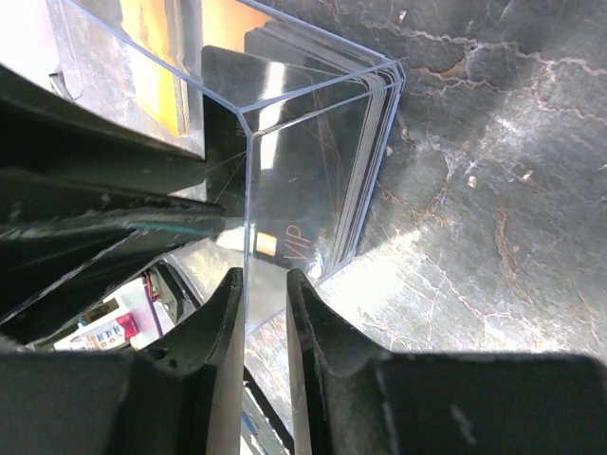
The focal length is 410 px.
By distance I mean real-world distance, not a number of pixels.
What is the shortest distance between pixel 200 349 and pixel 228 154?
0.271 ft

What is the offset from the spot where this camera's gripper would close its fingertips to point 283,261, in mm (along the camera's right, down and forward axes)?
(5, -5, 4)

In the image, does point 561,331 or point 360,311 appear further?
point 360,311

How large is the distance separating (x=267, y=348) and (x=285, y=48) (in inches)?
9.24

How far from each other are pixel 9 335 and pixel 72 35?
0.39 meters

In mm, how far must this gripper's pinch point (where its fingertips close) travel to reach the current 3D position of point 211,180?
43

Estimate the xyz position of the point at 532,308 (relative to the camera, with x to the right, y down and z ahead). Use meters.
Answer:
(0.069, 0.025, 0.129)

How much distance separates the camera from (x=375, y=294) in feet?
0.61

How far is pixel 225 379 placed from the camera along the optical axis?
65 mm

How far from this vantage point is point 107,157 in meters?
0.13

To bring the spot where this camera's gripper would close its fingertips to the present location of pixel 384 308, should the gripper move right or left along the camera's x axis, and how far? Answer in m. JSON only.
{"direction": "right", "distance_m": 0.048}

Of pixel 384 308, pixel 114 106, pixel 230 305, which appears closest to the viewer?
pixel 230 305

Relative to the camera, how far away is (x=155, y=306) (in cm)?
56.8

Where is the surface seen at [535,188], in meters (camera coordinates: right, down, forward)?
(0.062, -0.010, 0.114)

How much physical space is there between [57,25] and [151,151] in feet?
1.39

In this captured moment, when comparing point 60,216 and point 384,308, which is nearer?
point 60,216

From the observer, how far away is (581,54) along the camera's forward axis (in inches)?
3.74

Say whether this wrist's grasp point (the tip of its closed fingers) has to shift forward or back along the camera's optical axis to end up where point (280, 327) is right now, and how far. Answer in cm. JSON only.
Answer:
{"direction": "forward", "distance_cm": 13.1}

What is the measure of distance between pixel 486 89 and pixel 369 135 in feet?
0.12

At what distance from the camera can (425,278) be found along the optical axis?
158 mm

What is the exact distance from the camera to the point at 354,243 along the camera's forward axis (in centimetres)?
17.8

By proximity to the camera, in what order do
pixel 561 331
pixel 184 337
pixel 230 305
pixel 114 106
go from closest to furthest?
pixel 184 337 → pixel 230 305 → pixel 561 331 → pixel 114 106

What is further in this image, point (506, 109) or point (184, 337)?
point (506, 109)

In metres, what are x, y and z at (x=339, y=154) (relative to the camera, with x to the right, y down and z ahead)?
(0.011, -0.024, 0.135)

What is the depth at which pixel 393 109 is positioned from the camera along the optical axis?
0.14 meters

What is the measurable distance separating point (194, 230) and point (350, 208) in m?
0.06

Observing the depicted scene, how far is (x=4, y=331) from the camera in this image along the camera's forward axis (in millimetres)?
116
